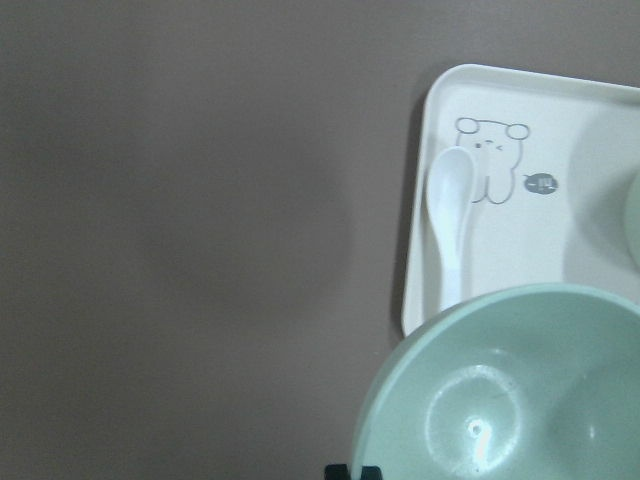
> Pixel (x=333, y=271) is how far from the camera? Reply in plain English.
The depth is 33.8 cm.
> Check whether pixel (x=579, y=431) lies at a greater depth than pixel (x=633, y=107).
No
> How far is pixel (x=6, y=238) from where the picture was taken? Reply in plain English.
The camera is 31.0 cm from pixel (x=6, y=238).
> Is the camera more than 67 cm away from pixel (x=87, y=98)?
No
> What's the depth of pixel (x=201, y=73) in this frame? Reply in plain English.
32.4 cm or so.
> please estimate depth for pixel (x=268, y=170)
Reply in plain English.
It's about 33.1 cm away.
